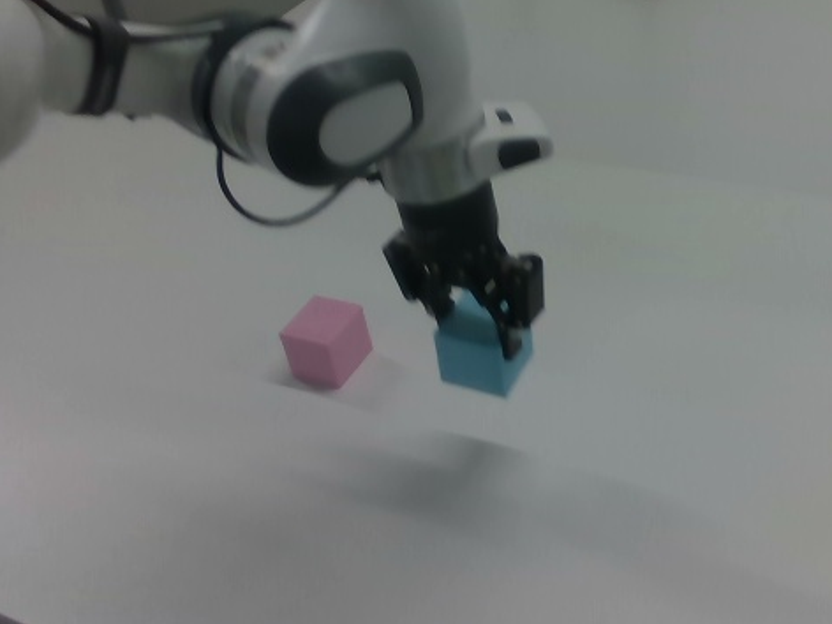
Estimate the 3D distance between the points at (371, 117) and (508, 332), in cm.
25.8
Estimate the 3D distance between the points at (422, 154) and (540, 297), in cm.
16.7
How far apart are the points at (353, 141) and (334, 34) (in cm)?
6.9
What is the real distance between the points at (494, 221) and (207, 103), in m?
0.23
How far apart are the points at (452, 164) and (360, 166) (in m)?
0.08
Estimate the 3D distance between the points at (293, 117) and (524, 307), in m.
0.26
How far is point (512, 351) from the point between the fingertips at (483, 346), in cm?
3.9
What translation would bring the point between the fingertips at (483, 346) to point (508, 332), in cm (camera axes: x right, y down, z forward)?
2.0, -1.7, -4.0
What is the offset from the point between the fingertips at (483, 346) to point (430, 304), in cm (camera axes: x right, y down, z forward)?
-4.4, -3.7, -1.7
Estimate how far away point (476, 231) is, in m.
0.80
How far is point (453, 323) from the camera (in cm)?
91.4
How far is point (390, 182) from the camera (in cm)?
77.7
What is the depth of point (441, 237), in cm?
79.8
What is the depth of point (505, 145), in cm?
77.3
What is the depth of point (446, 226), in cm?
79.2
